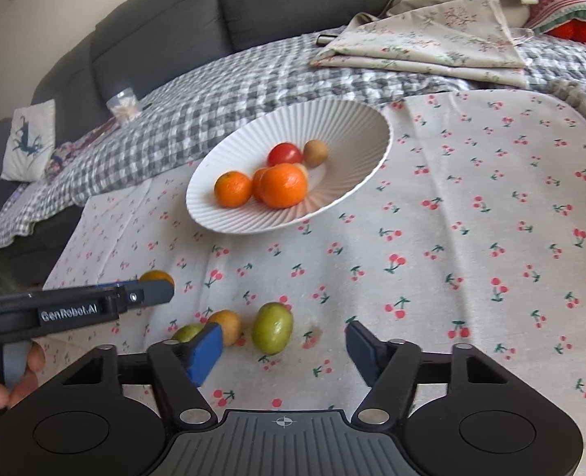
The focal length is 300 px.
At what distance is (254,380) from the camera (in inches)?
7.37

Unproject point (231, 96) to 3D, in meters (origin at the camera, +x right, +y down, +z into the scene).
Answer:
(-0.094, -0.221, 0.431)

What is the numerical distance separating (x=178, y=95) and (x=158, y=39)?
1.472ft

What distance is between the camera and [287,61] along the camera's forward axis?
0.481m

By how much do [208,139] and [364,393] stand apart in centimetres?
39.1

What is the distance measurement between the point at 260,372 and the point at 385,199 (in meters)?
0.175

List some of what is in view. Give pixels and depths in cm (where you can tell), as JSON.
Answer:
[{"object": "green fruit", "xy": [273, 327], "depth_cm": 18.9}, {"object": "small orange-brown fruit", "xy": [228, 325]}]

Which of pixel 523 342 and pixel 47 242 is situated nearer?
pixel 523 342

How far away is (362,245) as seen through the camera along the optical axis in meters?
0.232

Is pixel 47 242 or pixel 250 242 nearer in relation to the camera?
pixel 250 242

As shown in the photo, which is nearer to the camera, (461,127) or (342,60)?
(461,127)

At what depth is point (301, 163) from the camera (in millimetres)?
310

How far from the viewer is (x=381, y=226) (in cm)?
23.9

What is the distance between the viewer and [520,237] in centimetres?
17.9

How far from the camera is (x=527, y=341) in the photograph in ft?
0.440

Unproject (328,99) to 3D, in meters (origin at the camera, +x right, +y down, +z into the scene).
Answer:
(0.043, -0.168, 0.341)

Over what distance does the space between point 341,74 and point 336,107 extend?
0.284ft

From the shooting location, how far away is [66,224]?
1.984ft
